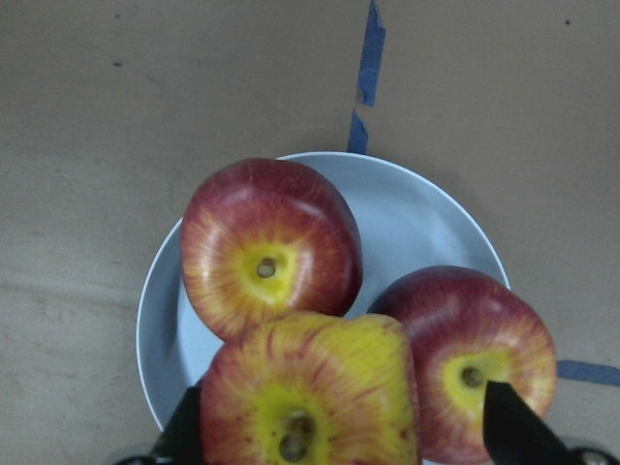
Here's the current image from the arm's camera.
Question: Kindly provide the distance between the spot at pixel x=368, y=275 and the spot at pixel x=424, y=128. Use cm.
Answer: Roughly 7.9 cm in a straight line.

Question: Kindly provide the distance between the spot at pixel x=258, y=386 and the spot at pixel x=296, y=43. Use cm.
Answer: Roughly 17.2 cm in a straight line.

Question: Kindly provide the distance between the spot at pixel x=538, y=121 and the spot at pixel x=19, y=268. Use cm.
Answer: Roughly 27.6 cm in a straight line.

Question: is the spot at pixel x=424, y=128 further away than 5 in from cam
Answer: yes

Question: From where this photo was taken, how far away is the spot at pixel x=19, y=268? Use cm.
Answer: Maybe 23.5 cm.

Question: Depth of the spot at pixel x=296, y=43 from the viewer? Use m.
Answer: Estimated at 0.223 m.

